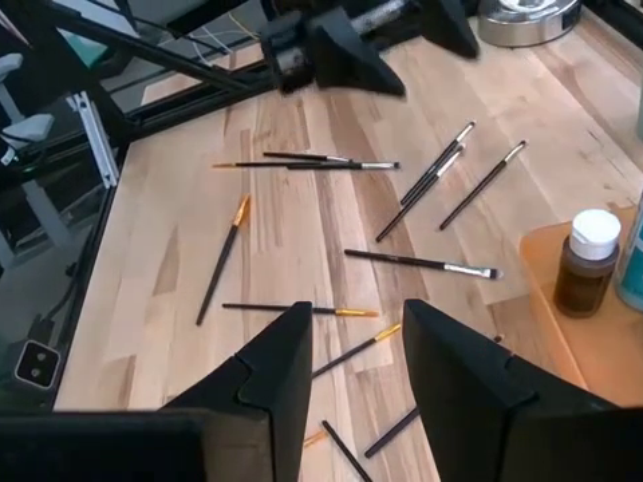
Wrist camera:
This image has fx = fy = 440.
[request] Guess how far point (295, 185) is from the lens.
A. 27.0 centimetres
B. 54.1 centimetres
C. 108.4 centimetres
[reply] B
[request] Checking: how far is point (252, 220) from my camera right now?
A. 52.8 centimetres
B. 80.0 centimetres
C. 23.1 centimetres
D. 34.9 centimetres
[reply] A
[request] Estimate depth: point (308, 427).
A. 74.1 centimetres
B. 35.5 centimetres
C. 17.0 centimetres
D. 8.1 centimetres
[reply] B
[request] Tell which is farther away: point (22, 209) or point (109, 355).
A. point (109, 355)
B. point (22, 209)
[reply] B
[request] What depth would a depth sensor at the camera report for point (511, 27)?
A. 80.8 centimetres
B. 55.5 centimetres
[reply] B
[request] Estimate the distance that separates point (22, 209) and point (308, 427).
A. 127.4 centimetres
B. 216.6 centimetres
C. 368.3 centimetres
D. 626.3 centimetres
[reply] A
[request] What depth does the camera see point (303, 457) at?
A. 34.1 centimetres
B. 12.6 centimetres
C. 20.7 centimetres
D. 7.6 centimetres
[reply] A
